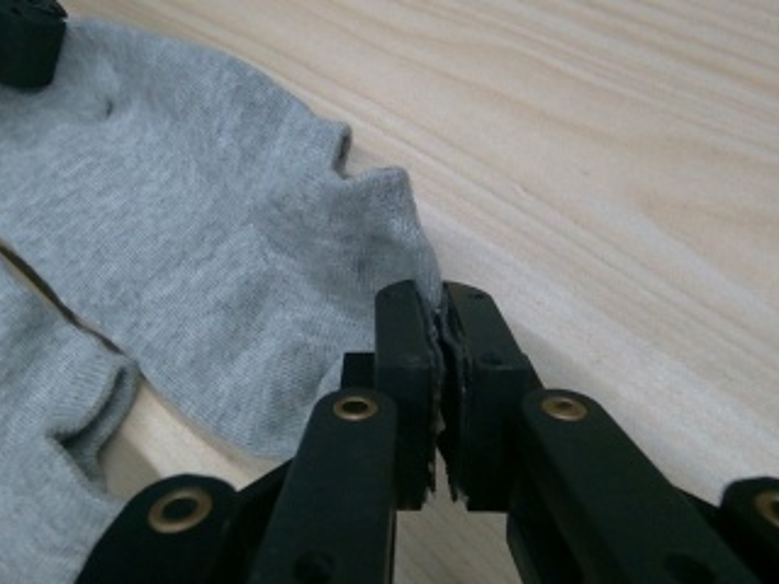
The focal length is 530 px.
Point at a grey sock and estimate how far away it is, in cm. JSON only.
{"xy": [149, 176], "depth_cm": 14.4}
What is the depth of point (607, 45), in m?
0.156
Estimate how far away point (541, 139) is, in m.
0.144
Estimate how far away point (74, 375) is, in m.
0.115
